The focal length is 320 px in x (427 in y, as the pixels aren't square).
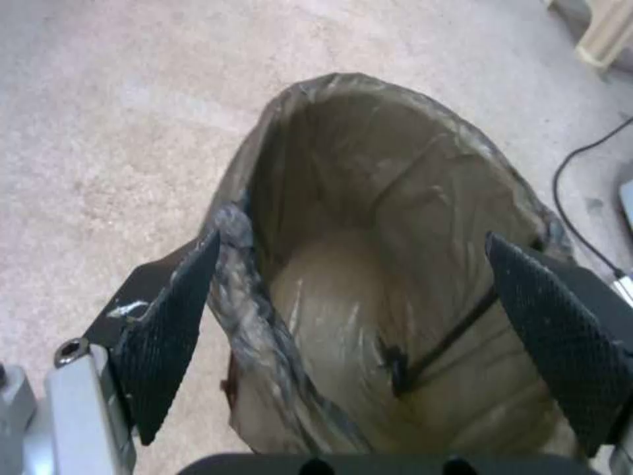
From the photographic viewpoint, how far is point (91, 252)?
14.70 inches

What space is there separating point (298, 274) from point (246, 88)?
314 mm

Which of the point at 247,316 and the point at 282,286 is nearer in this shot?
the point at 247,316

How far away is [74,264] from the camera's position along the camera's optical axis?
36.2 centimetres

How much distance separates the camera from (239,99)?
56.8cm

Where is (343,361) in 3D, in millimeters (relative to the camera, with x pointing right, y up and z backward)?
(34, -115, -403)

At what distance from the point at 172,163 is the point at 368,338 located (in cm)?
33.1

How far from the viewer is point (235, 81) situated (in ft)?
1.916

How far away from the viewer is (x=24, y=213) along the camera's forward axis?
373 mm

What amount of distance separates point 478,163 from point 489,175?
0.038 ft

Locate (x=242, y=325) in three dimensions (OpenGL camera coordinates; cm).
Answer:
(-3.5, -3.0, -15.1)

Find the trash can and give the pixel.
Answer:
[395, 198]

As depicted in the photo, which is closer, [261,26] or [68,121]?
[68,121]

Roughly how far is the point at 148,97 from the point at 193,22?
0.193 metres

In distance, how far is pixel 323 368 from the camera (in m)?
0.393

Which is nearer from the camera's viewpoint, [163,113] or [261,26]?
[163,113]

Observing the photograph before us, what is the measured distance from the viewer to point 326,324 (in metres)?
0.412

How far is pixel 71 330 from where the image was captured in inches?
13.10
